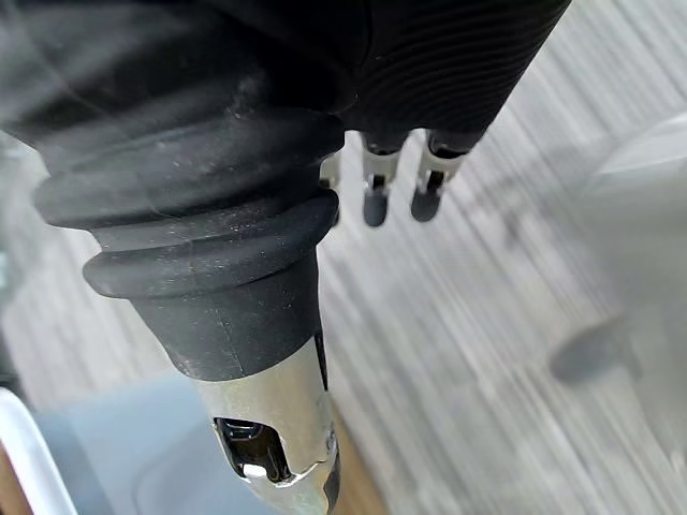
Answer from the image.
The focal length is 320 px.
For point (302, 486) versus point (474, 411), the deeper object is point (474, 411).
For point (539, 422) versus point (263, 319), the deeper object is point (539, 422).
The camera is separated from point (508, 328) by 534 millimetres.
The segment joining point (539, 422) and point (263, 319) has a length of 633 millimetres.
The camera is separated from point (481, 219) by 526 millimetres.
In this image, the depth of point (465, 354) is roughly 565 millimetres.
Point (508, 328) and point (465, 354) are 83 millimetres apart.
